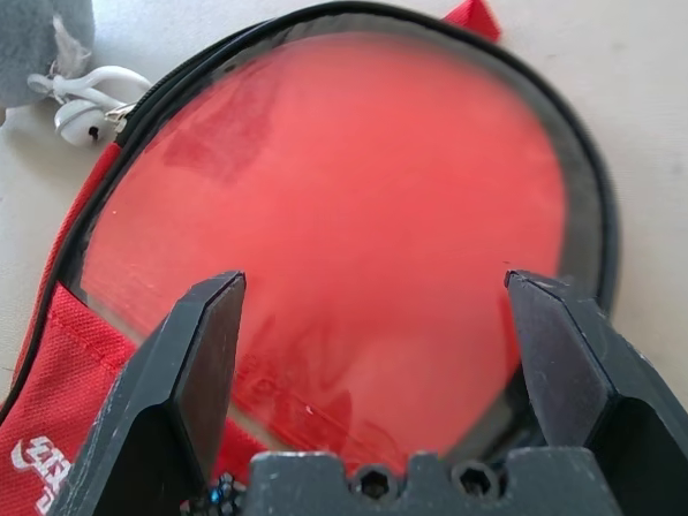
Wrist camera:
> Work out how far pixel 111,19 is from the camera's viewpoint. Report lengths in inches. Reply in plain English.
The z-distance from the camera to pixel 111,19 is 8.9 inches.
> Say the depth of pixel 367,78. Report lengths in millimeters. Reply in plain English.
The depth of pixel 367,78 is 179 millimeters.
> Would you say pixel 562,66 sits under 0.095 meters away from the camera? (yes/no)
no
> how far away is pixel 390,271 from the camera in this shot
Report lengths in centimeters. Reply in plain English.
The estimated depth of pixel 390,271 from the camera is 14.9 centimeters.
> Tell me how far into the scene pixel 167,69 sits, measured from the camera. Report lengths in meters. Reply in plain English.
In this image, the depth of pixel 167,69 is roughly 0.208 meters.
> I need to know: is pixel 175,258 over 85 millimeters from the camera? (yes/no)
yes
